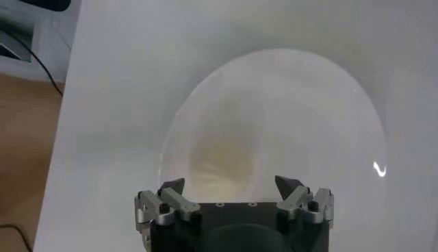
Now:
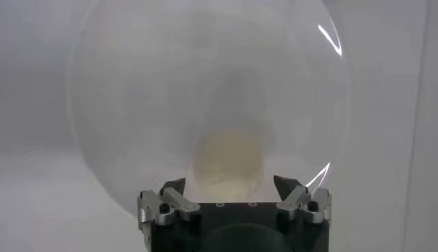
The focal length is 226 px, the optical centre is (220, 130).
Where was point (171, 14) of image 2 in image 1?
[246, 99]
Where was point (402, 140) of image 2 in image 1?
[426, 224]
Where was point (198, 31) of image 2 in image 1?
[264, 114]
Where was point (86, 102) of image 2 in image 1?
[170, 165]
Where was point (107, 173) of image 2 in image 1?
hidden
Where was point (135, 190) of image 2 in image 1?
hidden
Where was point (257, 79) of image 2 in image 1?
[305, 158]
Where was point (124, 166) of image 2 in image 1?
hidden
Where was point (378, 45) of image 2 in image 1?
[414, 137]
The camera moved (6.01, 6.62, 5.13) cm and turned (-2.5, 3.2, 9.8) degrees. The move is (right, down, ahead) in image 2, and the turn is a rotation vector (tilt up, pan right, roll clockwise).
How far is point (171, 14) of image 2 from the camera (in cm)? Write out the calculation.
In image 1: (246, 99)
Lens distortion: small
Without the rotation = (246, 99) rotated by (2.5, -3.2, -9.8) degrees = (227, 86)
Shift in y = 86 - 14 = 72 px
Pixels from centre = 86 - 130 = -44 px
Depth = (focal length * move down - pixels from centre * move ahead) / shift = (226 * 6.62 - (-44) * 5.13) / 72 = (1496.12 - (-225.72)) / 72 = 1721.84 / 72 = 23.9 cm
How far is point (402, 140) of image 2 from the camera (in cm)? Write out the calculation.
In image 1: (426, 224)
Lens distortion: small
Without the rotation = (426, 224) rotated by (2.5, -3.2, -9.8) degrees = (413, 176)
Shift in y = 176 - 140 = 36 px
Pixels from centre = 176 - 130 = 46 px
Depth = (focal length * move down - pixels from centre * move ahead) / shift = (226 * 6.62 - 46 * 5.13) / 36 = (1496.12 - 235.98) / 36 = 1260.14 / 36 = 35.0 cm
